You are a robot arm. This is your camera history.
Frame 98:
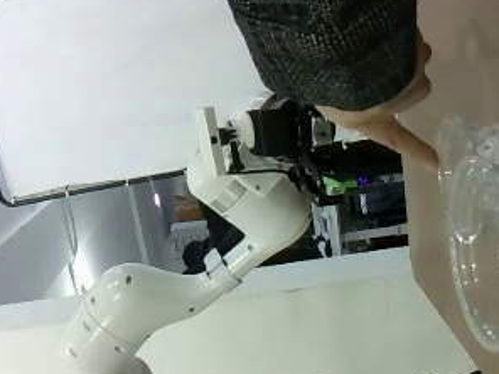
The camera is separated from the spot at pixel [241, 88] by 236 cm.
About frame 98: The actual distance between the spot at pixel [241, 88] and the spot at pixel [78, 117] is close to 67 cm.
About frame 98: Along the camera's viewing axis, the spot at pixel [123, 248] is 604 cm out.
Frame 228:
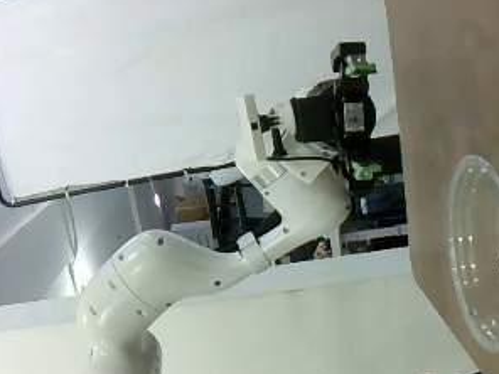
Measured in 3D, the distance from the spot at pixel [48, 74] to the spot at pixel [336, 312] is 149 cm.
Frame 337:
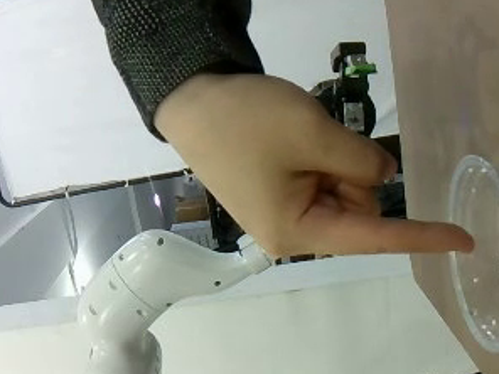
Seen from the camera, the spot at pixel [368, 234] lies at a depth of 28 cm.
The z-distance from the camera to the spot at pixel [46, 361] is 194 cm.
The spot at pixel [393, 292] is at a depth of 184 cm.
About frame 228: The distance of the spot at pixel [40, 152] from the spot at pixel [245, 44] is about 95 cm.
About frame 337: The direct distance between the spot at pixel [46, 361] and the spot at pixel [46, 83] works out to 113 cm.
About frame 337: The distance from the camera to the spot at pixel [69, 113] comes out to 239 cm.
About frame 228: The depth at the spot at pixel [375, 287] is 183 cm.
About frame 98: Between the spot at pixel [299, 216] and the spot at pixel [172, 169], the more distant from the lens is the spot at pixel [172, 169].
